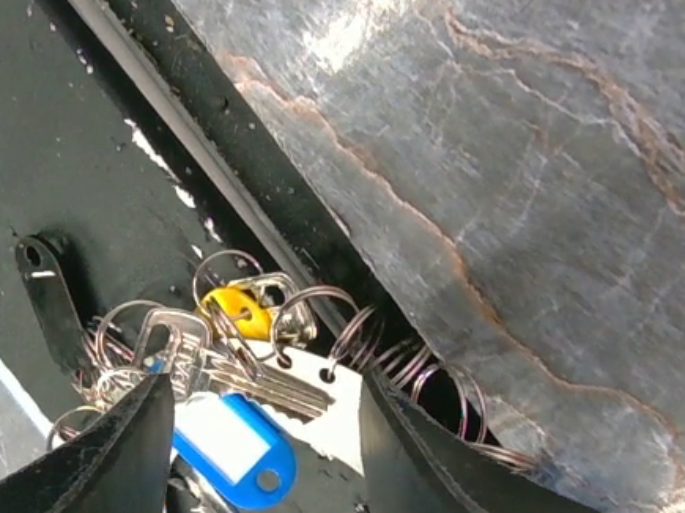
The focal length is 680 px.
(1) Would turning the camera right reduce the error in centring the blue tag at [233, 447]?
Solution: no
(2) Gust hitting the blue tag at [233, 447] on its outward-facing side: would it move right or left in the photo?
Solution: right
